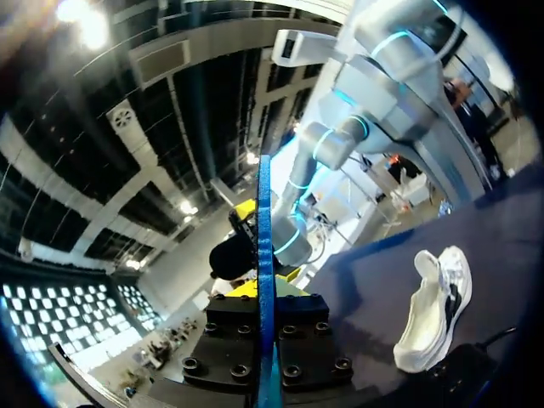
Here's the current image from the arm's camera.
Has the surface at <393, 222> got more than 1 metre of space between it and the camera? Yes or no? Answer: yes
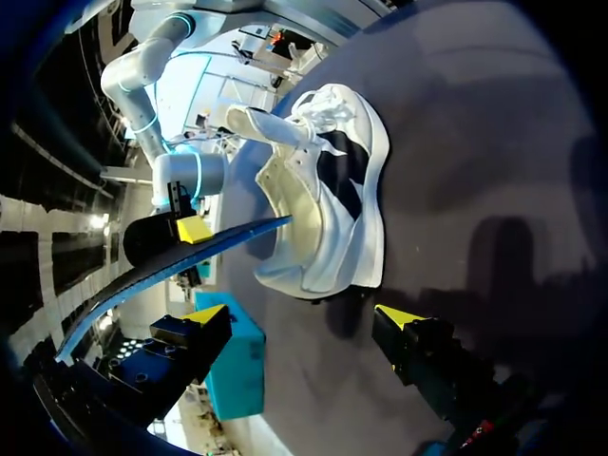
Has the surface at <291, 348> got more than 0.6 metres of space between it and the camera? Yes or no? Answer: no
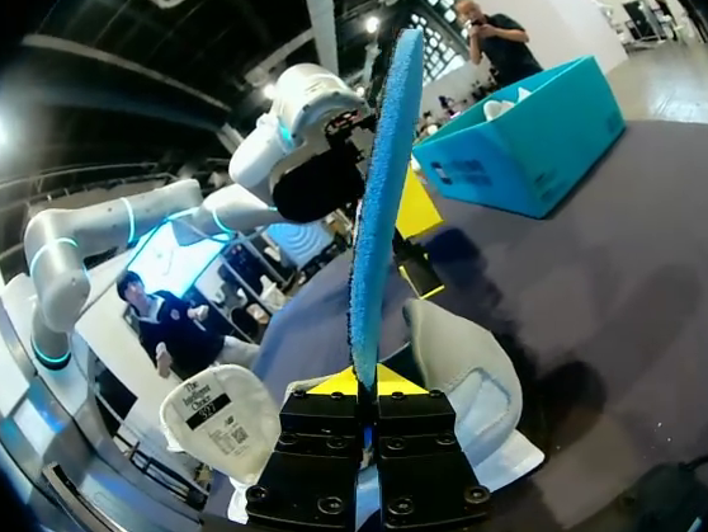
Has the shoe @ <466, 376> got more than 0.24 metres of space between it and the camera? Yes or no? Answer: no
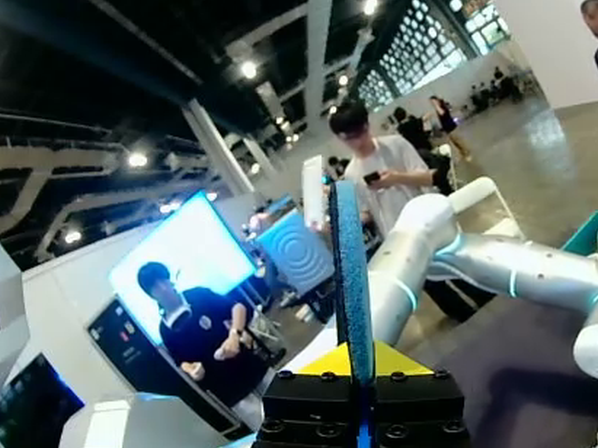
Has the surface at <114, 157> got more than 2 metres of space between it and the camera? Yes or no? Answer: yes
